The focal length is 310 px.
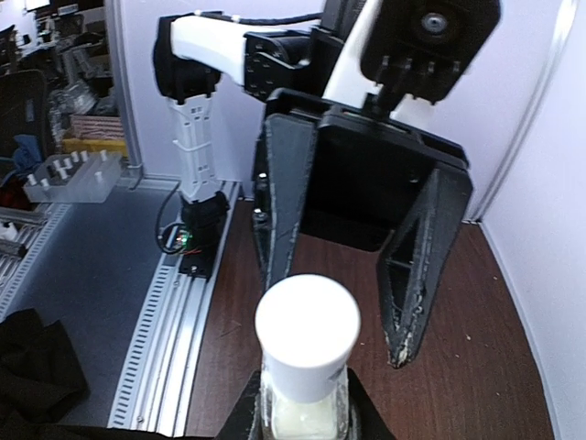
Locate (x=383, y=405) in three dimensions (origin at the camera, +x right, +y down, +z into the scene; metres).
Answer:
(0.144, 0.314, 0.443)

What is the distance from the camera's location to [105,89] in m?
0.895

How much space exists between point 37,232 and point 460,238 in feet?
3.662

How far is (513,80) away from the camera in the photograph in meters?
0.574

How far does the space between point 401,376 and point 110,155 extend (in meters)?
0.902

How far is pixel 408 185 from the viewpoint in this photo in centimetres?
13.3

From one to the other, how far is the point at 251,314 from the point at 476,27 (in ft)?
1.816

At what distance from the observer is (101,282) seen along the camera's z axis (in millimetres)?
545

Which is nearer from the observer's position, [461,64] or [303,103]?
[461,64]

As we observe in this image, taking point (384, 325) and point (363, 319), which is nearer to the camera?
point (384, 325)

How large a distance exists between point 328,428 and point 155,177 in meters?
0.855

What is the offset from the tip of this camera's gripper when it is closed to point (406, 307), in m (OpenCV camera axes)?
(0.037, -0.023, 0.009)

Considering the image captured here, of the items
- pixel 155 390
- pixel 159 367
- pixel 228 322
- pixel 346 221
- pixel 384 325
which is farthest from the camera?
pixel 228 322

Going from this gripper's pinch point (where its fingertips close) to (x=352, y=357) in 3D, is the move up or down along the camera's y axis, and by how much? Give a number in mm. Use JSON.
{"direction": "down", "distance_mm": 193}

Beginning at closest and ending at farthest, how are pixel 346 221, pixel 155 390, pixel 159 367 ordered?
pixel 346 221 → pixel 155 390 → pixel 159 367

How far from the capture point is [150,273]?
58.3 centimetres

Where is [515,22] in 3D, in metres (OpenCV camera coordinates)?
(0.490, -0.437, 0.478)

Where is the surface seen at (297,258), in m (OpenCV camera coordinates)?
(0.000, 0.086, 0.663)

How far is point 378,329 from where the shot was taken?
1.810ft

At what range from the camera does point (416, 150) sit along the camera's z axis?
120 millimetres

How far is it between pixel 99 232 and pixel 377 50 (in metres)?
0.744

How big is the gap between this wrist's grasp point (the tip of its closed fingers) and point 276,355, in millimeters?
63

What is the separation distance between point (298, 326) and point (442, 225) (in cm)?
8.5

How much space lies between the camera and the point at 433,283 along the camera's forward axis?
0.099 m

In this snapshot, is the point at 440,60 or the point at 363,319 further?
the point at 363,319

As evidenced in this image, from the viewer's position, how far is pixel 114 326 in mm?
484

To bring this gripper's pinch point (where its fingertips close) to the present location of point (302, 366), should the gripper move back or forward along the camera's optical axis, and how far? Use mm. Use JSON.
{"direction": "back", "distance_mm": 53}
